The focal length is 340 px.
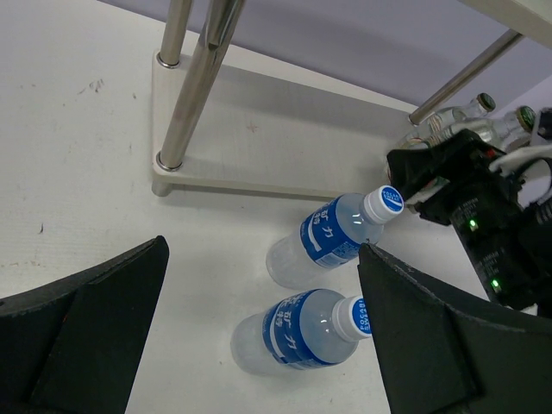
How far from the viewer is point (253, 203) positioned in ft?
1.59

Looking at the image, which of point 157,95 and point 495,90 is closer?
point 157,95

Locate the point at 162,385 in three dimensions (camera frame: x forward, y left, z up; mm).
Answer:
(342, 115, -180)

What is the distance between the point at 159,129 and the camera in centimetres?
39.3

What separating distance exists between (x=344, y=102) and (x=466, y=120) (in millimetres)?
203

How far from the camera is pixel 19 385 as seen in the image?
67 millimetres

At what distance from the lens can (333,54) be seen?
0.68 meters

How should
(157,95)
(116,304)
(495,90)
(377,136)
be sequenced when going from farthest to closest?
1. (495,90)
2. (377,136)
3. (157,95)
4. (116,304)

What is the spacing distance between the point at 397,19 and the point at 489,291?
53.2 cm

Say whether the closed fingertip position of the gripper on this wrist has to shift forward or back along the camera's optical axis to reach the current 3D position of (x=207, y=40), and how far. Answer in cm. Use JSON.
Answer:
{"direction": "forward", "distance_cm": 9.3}

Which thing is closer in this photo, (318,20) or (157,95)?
(157,95)

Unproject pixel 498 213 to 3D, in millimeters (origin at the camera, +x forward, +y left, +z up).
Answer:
(300, -201, -4)

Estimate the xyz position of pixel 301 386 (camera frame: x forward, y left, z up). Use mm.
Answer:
(404, -32, -214)

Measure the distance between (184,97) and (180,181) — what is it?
117 millimetres

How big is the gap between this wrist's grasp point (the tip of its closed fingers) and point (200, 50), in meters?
0.18

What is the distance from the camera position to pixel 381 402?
44.2 cm

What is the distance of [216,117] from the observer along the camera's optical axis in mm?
440

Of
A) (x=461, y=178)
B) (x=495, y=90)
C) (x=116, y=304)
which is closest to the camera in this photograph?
(x=116, y=304)

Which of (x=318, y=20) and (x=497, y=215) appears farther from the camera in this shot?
(x=318, y=20)

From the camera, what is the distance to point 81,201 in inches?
15.14

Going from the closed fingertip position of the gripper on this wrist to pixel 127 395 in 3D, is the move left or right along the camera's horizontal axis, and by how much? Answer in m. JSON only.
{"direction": "left", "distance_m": 0.044}

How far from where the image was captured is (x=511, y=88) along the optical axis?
81.7 centimetres

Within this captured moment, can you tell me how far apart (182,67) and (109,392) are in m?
0.43

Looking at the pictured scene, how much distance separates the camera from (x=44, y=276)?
33.8 cm

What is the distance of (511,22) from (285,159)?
275mm

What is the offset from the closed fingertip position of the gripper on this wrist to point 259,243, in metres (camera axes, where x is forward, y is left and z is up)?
(0.314, 0.015, -0.029)

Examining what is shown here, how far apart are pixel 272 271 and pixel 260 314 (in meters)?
0.09
